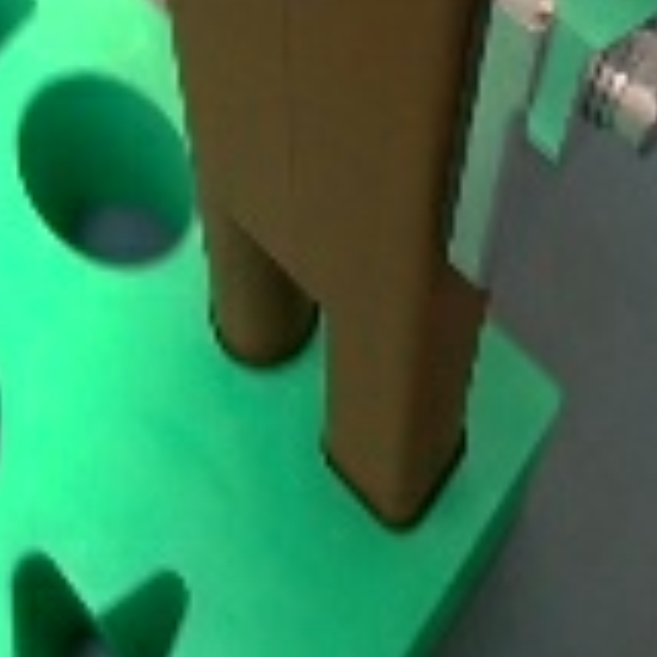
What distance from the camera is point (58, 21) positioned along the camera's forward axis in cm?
26.3

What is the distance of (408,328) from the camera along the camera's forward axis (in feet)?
0.510

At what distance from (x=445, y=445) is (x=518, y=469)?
0.092ft

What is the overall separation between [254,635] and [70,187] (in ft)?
0.413

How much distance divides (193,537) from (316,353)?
0.141 feet

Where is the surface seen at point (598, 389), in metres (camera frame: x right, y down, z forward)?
(0.077, 0.013, 0.280)

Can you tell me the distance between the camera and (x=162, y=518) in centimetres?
21.2

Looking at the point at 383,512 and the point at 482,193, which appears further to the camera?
the point at 383,512

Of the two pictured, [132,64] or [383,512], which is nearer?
[383,512]

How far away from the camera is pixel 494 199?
12.7 cm

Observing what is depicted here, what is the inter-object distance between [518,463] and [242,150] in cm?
9.1

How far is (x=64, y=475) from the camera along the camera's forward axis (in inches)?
8.47

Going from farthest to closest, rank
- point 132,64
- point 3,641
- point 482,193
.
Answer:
point 132,64
point 3,641
point 482,193

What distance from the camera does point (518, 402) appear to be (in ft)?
0.734

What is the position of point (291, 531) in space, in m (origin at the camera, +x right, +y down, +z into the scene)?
(-0.008, 0.033, 0.211)

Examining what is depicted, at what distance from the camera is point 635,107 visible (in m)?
0.110

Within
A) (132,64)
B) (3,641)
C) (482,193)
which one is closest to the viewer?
(482,193)

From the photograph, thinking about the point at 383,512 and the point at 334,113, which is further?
the point at 383,512

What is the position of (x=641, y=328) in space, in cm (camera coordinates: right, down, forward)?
(9.1, 0.0, 28.7)

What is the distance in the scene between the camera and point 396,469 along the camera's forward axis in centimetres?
19.0

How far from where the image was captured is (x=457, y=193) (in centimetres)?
13.2
